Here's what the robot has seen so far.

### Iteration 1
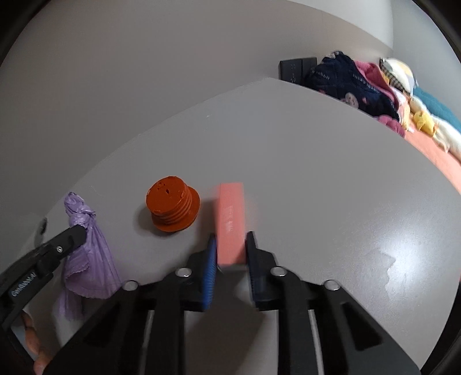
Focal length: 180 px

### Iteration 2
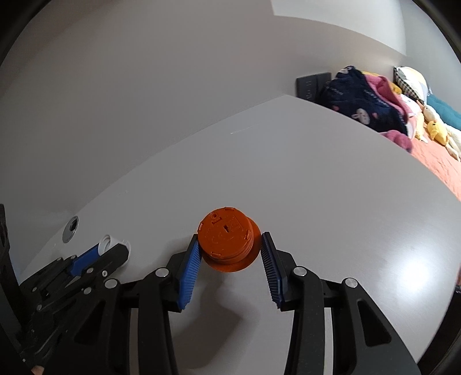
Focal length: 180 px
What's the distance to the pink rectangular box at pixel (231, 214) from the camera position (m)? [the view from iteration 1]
0.121 m
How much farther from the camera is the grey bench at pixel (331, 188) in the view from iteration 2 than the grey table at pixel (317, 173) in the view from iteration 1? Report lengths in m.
0.027 m
